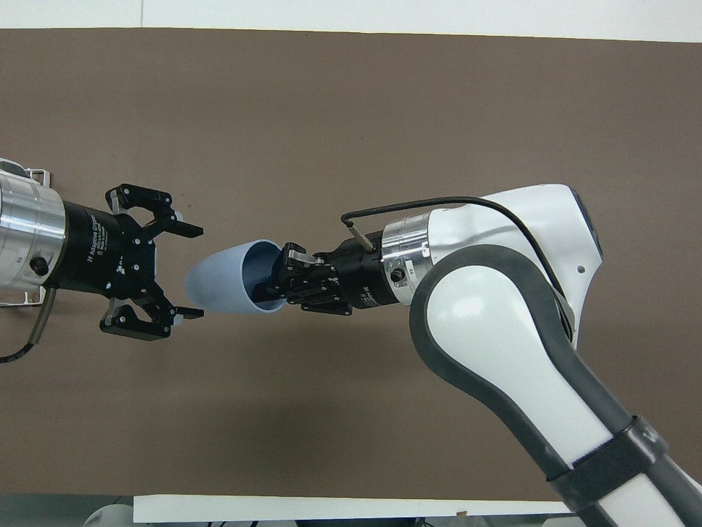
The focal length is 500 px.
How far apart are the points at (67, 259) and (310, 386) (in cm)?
50.7
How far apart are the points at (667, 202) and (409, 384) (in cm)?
54.9
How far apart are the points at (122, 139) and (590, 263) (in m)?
0.79
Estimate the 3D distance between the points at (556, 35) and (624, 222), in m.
0.35
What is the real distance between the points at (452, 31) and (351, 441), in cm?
73.1
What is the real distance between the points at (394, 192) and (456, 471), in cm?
47.8
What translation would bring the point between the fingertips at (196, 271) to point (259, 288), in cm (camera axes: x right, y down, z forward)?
6.7, 1.9, 1.7
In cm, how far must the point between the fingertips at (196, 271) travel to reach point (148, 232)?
8.1
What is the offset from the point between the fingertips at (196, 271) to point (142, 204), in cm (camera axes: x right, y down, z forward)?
-4.0, -6.9, -4.6
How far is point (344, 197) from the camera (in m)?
0.86
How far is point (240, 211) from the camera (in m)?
0.86
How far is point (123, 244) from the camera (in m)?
0.44
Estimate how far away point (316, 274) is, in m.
0.51
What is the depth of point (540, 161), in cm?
87.3
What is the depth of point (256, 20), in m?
0.89
